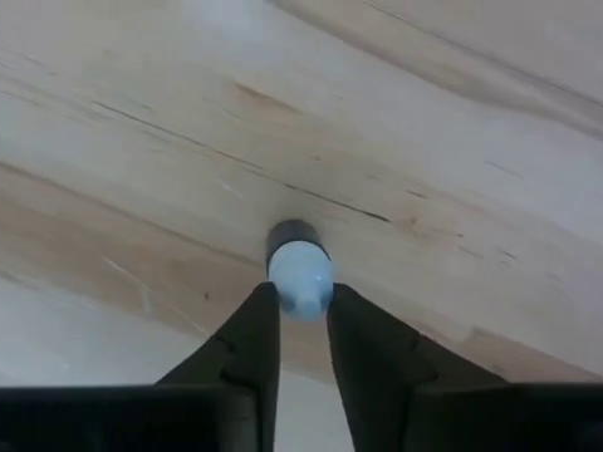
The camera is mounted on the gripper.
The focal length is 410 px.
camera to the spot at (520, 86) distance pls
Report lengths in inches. Maybe 5.2 inches.
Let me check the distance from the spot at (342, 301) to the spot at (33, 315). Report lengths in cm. Straight line: 11.6 centimeters.
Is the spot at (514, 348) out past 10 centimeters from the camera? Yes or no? yes
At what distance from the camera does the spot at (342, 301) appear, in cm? Approximately 9.5 centimeters.
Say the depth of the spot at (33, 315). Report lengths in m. 0.138 meters from the camera.
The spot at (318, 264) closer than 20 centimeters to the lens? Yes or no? yes
